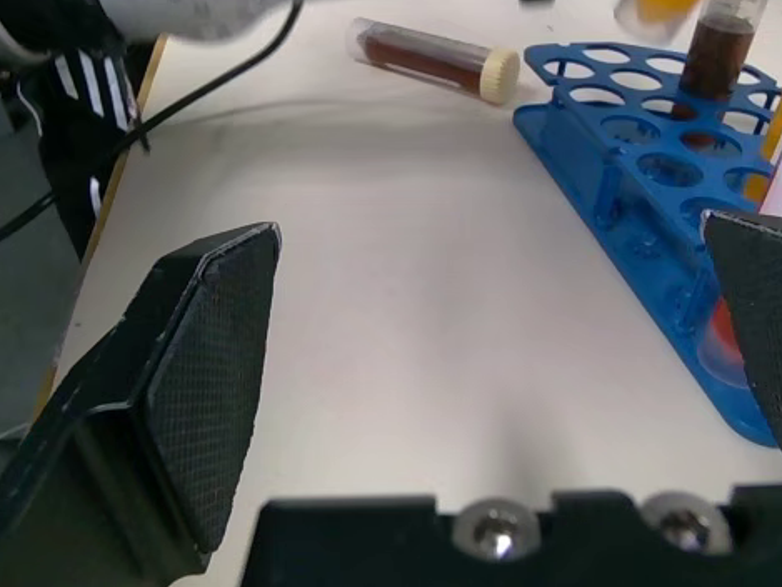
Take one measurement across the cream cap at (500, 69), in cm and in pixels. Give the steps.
Physical size ≈ 3.2 cm
Opposite edges: (500, 49), (500, 104)
Size in pixels = 104 - 49 = 55 px
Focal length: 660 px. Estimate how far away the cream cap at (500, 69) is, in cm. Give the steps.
Distance = focal length · physical size / size in pixels = 660 · 3.2 / 55 = 38.4 cm
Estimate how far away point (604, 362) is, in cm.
24.6
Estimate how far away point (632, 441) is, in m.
0.22
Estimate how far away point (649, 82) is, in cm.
41.1
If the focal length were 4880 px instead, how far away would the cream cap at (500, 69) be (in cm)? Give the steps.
Distance = focal length · physical size / size in pixels = 4880 · 3.2 / 55 = 283.9 cm
